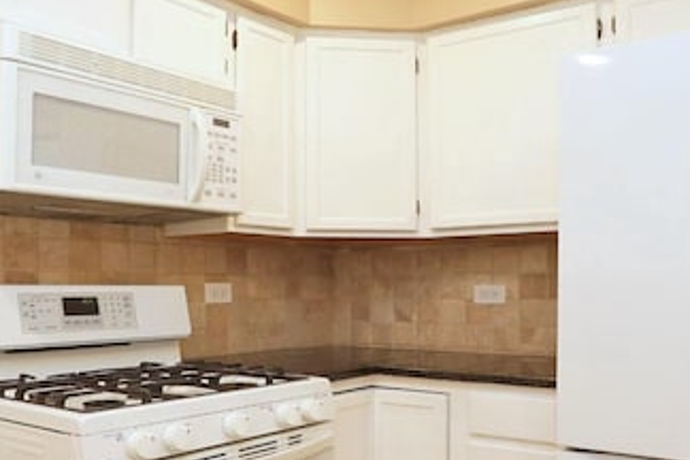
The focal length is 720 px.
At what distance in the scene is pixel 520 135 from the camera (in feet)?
7.88

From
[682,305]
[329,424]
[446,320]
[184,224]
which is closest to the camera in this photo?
[682,305]

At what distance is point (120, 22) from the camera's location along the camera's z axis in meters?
2.08

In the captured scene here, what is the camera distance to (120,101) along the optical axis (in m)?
1.95

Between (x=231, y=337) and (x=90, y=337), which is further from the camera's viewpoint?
(x=231, y=337)

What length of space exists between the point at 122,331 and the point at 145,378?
9.3 inches

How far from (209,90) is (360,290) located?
1.28 meters

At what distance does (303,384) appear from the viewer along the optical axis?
1929 millimetres

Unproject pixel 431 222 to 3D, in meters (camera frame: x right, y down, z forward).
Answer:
(0.31, -0.02, 2.58)

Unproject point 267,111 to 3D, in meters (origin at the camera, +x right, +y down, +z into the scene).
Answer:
(-0.26, -0.40, 2.51)

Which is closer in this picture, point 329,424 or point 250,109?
point 329,424

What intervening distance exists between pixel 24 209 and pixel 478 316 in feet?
5.46

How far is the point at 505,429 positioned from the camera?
2108 millimetres

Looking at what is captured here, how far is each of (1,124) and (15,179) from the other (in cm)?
13

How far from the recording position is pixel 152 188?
2024 millimetres

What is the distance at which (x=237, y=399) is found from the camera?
5.67ft

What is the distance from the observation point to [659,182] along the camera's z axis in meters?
1.66

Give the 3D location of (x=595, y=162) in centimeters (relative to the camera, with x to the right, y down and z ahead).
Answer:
(62, -16, 175)

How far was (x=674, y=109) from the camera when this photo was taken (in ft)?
5.44

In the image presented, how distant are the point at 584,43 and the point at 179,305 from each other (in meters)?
1.56

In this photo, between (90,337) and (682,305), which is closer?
(682,305)

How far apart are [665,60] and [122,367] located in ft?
5.70

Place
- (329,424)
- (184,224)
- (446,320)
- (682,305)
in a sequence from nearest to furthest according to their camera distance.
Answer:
1. (682,305)
2. (329,424)
3. (184,224)
4. (446,320)
